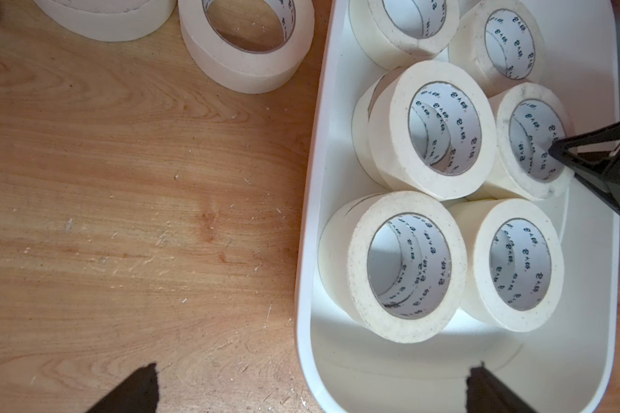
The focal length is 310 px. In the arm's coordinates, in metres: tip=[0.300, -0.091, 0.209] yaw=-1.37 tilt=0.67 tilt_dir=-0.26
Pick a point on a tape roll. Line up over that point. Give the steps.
Tape roll: pixel (392, 255)
Where the gripper would land: (235, 294)
Gap right in the picture ~ 0.161 m
Gap up in the picture ~ 0.030 m
Picture right, in the arm's axes = (cos(yaw), sin(yaw)) = (cos(-1.37), sin(-1.37)) = (0.199, -0.980)
Picture up, in the arm's axes = (-sin(yaw), cos(yaw)) = (0.980, 0.199)
Move = gap right * picture right + gap up * picture up = 0.161 * (0.199, -0.980) + 0.030 * (0.980, 0.199) = (0.061, -0.152) m
Goal = tip + move = (0.300, -0.091) + (0.061, -0.152) = (0.361, -0.243) m
Length of the move = sqrt(0.061**2 + (-0.152)**2) = 0.164 m
Lined up before moving (within 0.02 m)? 0.164 >= 0.02, so no
